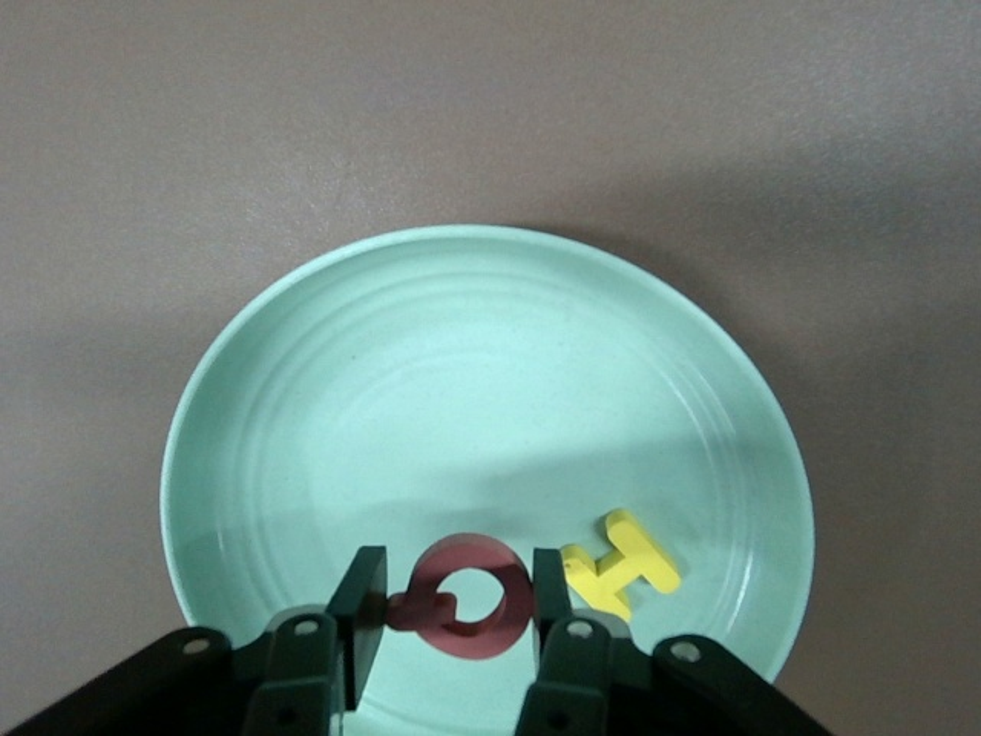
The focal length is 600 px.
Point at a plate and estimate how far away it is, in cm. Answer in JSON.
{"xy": [509, 384], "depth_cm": 18.9}
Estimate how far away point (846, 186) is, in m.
0.169
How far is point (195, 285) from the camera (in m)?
0.197
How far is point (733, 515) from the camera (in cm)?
18.6
